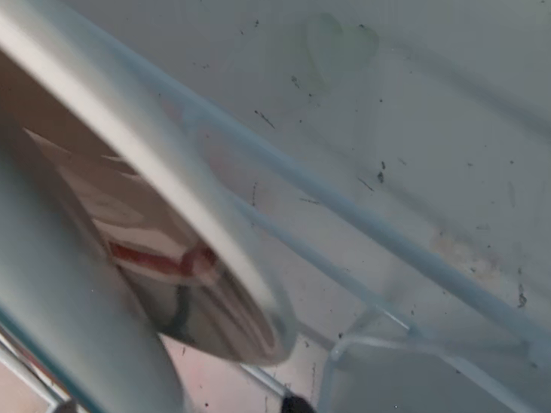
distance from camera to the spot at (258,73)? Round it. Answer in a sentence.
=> It's about 24 centimeters away.
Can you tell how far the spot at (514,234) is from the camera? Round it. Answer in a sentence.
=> Its depth is about 25 centimeters.
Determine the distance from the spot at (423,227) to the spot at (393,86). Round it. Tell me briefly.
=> Roughly 6 centimeters in a straight line.
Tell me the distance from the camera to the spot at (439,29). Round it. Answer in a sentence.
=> The depth is 25 centimeters.
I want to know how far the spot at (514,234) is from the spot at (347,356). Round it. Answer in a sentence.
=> My estimate is 9 centimeters.
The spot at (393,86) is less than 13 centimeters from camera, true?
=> No.
